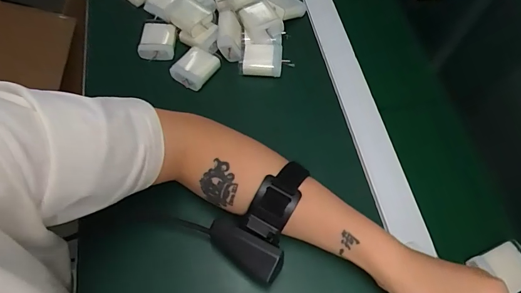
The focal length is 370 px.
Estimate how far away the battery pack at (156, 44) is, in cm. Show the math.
Endpoints: (139, 41), (175, 41)
True size ≈ 4.5 cm
Size in pixels = 175 - 139 = 36 px
Depth = focal length * true size / size in pixels = 370 * 4.5 / 36 = 46.2 cm
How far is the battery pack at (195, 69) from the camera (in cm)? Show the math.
Endpoints: (208, 52), (180, 83)
True size ≈ 5.1 cm
Size in pixels = sqrt((208 - 180)^2 + (83 - 52)^2) = 42 px
Depth = focal length * true size / size in pixels = 370 * 5.1 / 42 = 44.9 cm
